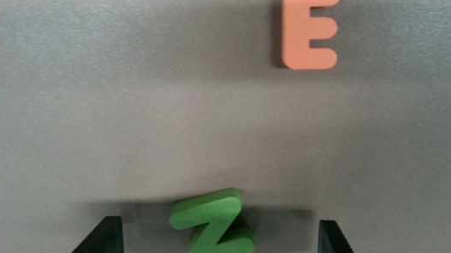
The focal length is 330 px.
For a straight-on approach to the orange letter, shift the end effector 3 cm to the right and 10 cm up.
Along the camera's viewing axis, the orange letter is 13 cm out.
